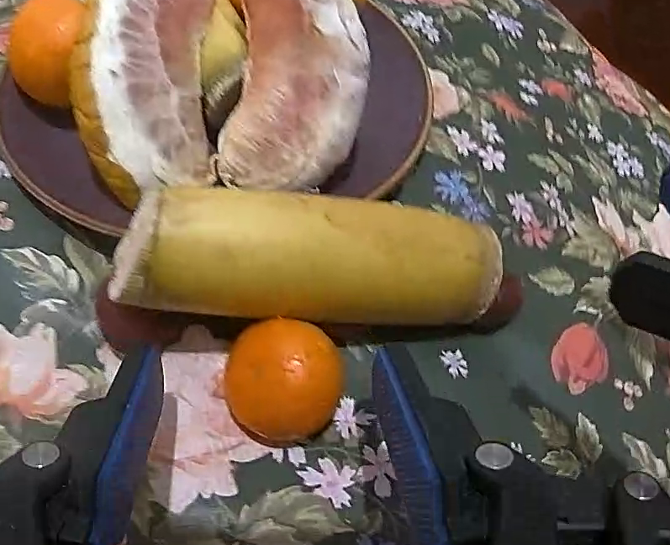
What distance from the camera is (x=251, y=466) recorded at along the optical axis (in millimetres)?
135

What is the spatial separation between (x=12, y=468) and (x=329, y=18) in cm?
15.9

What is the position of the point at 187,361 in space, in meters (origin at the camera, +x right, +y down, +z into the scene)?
(-0.044, 0.027, 0.151)

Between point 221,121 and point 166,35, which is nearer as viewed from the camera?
point 166,35

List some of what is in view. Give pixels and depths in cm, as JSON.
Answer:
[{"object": "loose small orange", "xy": [284, 379], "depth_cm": 13.0}, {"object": "yellow cut stalk", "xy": [312, 264], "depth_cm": 13.3}, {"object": "brown plate", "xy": [55, 163], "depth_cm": 17.3}]

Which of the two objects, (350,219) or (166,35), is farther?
(166,35)

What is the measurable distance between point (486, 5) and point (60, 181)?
29.0 cm

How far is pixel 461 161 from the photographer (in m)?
0.214

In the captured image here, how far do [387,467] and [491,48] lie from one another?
254 millimetres

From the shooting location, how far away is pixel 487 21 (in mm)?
296

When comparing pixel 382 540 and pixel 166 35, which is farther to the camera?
pixel 166 35

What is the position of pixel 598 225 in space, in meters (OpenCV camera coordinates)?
(0.127, -0.020, 0.225)

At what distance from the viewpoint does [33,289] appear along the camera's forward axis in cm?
15.1

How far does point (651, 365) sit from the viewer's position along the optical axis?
7.16 inches

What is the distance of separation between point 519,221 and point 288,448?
0.131 meters

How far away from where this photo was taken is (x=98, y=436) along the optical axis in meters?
0.081

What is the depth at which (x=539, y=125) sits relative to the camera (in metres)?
0.249

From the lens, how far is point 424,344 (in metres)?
0.168
